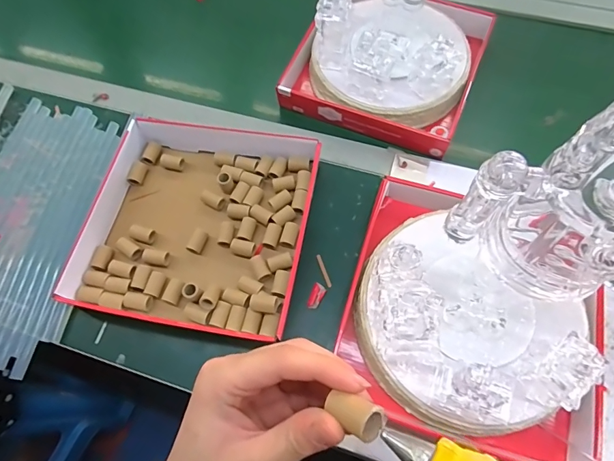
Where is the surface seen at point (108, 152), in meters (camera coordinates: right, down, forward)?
(-0.253, -0.100, 0.500)

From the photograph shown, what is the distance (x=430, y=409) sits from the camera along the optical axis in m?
0.34

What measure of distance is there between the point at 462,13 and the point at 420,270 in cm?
39.2

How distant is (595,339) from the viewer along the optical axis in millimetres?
360

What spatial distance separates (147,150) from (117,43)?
140.0 centimetres

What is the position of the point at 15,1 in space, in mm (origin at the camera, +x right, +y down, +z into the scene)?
(-822, -647, 1105)

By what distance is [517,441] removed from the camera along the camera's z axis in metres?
0.35

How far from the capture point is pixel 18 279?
1.420ft

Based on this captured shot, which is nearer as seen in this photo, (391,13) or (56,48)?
(391,13)

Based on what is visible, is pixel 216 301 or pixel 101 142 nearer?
pixel 216 301

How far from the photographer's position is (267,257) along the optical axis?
1.417 feet

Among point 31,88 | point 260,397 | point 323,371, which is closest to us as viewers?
point 323,371

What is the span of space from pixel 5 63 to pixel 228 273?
1.444ft

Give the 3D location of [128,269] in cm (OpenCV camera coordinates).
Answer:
(-19.4, 4.2, 42.7)

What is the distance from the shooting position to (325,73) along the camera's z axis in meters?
0.51

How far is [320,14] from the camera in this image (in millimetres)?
457

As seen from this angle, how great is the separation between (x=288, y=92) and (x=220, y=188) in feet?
0.52

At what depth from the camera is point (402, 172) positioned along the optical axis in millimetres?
486

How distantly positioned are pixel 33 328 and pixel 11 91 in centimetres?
35.6

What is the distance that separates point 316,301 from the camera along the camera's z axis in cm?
42.0

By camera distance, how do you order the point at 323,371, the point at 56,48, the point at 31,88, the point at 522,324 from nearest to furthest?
1. the point at 323,371
2. the point at 522,324
3. the point at 31,88
4. the point at 56,48

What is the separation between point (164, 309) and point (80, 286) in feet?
0.31
